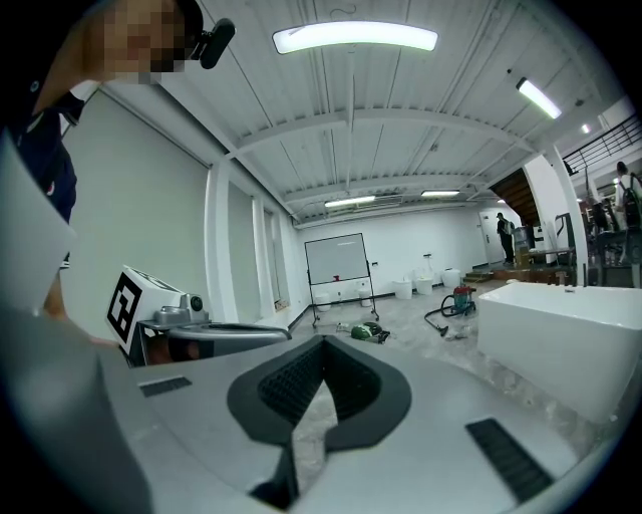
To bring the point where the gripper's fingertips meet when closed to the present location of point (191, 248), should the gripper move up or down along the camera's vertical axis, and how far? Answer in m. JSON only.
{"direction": "up", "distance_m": 0.162}

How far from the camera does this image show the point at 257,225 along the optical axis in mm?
2503

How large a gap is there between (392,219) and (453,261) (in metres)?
2.59

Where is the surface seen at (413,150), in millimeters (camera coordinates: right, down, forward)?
(1635, -1979, 2162)

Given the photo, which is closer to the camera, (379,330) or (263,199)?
(379,330)

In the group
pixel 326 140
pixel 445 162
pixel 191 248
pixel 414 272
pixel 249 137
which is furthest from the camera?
pixel 414 272

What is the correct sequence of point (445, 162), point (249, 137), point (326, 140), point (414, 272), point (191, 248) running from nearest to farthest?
point (191, 248) → point (249, 137) → point (326, 140) → point (445, 162) → point (414, 272)

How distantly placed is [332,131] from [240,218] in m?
1.87

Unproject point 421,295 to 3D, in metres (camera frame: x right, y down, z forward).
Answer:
(2.703, 1.008, 3.699)

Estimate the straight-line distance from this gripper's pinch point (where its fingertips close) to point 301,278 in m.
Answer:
4.37

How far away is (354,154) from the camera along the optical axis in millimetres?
2278

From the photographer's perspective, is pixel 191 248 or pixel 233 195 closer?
pixel 191 248

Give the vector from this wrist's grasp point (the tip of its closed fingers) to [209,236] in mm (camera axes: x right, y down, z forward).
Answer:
(-1279, -308, 1353)

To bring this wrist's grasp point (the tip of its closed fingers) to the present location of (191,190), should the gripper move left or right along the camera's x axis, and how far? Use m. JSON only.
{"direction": "left", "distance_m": 1.452}

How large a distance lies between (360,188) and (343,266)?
177.6 cm

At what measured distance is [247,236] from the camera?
7.505 ft

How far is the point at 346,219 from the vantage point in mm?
4340

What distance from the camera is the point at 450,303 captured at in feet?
8.43

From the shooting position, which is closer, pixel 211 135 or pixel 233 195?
pixel 211 135

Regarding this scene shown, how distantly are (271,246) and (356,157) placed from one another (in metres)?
2.47

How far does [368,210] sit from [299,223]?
209.8 cm

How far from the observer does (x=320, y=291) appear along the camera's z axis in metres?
4.44

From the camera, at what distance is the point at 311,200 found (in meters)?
3.70

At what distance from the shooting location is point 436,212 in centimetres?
433.8

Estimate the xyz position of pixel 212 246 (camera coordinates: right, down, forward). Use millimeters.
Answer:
(-1227, -139, 1449)

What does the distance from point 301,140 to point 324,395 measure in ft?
10.14

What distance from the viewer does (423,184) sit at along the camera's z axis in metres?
3.05
